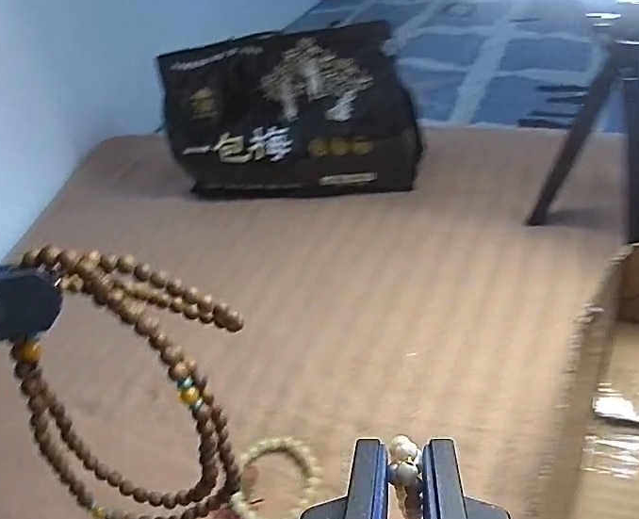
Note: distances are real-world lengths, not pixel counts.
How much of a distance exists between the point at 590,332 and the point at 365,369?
14.9 centimetres

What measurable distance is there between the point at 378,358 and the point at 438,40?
0.599 metres

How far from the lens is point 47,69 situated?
2.183 ft

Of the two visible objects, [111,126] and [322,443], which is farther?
[111,126]

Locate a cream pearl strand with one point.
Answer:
(408, 481)

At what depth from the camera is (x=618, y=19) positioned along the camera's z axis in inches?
11.38

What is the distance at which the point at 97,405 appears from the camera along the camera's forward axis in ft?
1.352

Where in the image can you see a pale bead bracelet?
(278, 481)

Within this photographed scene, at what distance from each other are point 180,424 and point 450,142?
0.358 m

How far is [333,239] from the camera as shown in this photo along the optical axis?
0.483 metres

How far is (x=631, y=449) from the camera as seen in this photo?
264mm

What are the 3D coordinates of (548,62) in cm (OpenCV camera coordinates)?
(28.8, -26.2, 68.2)

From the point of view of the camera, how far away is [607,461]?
0.265 metres

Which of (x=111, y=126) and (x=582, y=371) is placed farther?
(x=111, y=126)

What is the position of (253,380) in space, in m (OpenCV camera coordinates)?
(-0.046, 0.081, 0.389)

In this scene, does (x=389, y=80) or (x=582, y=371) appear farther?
(x=389, y=80)

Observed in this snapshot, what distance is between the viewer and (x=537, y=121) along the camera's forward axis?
571 millimetres

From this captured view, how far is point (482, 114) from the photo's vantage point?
23.85 inches

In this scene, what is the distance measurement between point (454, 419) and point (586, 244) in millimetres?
180
